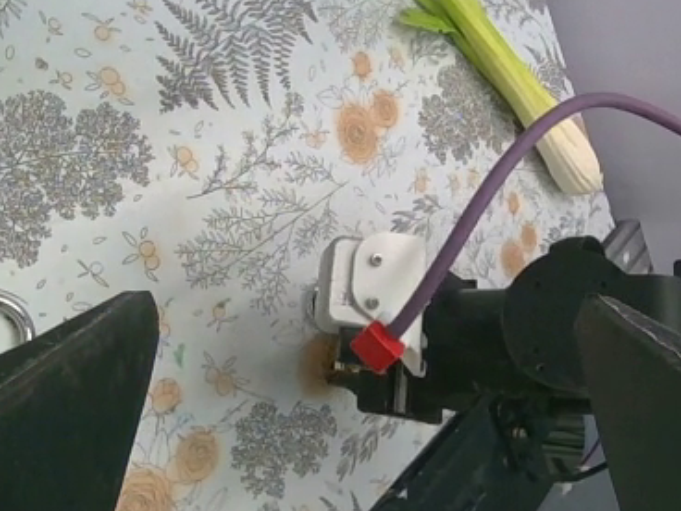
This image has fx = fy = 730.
[request] Going by depth from the camera, is the point at <141, 32> the nearer one relative to the point at <335, 324>? True or false?
[reply] false
[request] Does the point at <476, 445> appear closer to the camera than the point at <322, 267> in this picture? True or false?
[reply] false
[request] closest to cam between the point at <459, 361> and the point at <241, 413>?
[reply] the point at <459, 361>
[request] How far does the camera sit from the point at <469, 147>?
[reply] about 63.7 cm
